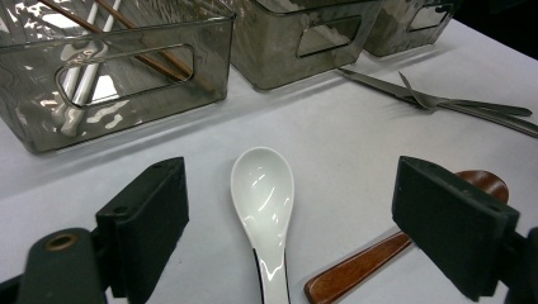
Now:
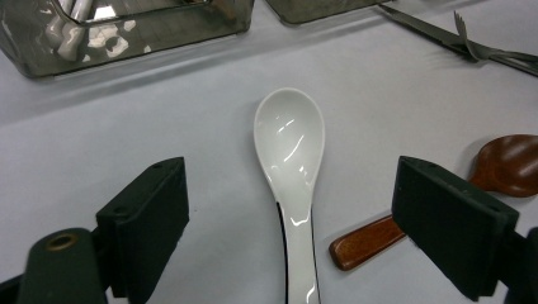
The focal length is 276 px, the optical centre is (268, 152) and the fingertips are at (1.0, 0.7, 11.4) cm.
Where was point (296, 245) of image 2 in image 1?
[272, 287]
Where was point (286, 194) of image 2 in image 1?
[261, 241]
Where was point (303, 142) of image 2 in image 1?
[275, 193]
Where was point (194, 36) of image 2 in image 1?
[179, 107]
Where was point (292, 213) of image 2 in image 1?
[267, 258]
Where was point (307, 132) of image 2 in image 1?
[278, 184]
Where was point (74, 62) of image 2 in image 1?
[74, 138]
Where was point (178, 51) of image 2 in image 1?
[165, 120]
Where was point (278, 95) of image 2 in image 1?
[250, 153]
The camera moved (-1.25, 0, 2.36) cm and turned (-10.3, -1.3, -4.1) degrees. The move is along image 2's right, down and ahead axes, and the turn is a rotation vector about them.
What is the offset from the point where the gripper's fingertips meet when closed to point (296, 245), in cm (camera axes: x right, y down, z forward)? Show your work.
Same point in image 1: (272, 287)
Lens distortion: small
With the camera's turn undone = (272, 287) rotated by (10.3, 1.3, 4.1) degrees = (270, 230)
Disparity in x = 270 - 296 = -26 px
Pixels from centre = 270 - 268 = 2 px
Depth = (focal length * move right - pixels from centre * move ahead) / disparity = (276 * (-1.25) - 2 * 2.36) / (-26) = (-345 - 4.72) / (-26) = -349.72 / (-26) = 13.5 cm
Right of the camera = (x - centre x) * depth / focal length = (296 - 268) * 13.5 / 276 = 1.4 cm
Down from the camera = (y - centre y) * depth / focal length = (245 - 152) * 13.5 / 276 = 4.5 cm
From the fingertips = (right, down, depth) - fingertips = (1.4, 4.5, 13.5) - (1.0, 0.7, 11.4) = (0.4, 3.8, 2.1) cm
Between the fingers? no
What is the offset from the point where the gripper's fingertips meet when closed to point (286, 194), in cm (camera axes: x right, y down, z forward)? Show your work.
Same point in image 1: (261, 241)
Lens distortion: small
With the camera's turn undone = (261, 241) rotated by (10.3, 1.3, 4.1) degrees = (263, 188)
Disparity in x = 263 - 286 = -23 px
Pixels from centre = 263 - 268 = -5 px
Depth = (focal length * move right - pixels from centre * move ahead) / disparity = (276 * (-1.25) - (-5) * 2.36) / (-23) = (-345 - (-11.8)) / (-23) = -333.2 / (-23) = 14.5 cm
Right of the camera = (x - centre x) * depth / focal length = (286 - 268) * 14.5 / 276 = 0.9 cm
Down from the camera = (y - centre y) * depth / focal length = (194 - 152) * 14.5 / 276 = 2.2 cm
From the fingertips = (right, down, depth) - fingertips = (0.9, 2.2, 14.5) - (1.0, 0.7, 11.4) = (-0.1, 1.5, 3.1) cm
Between the fingers? no
